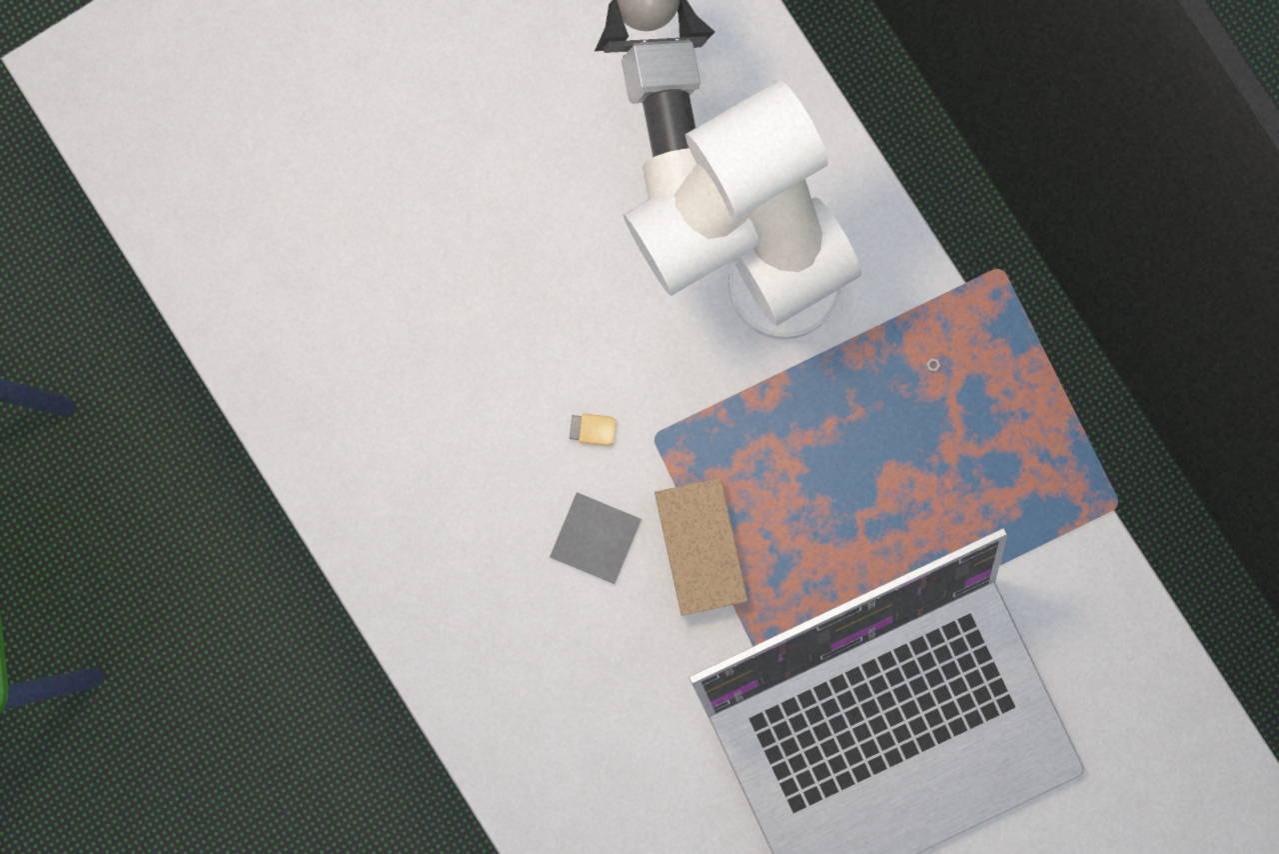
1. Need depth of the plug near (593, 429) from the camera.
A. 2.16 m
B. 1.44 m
A
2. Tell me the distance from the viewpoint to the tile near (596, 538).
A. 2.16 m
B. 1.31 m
A
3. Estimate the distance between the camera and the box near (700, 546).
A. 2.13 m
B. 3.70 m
A
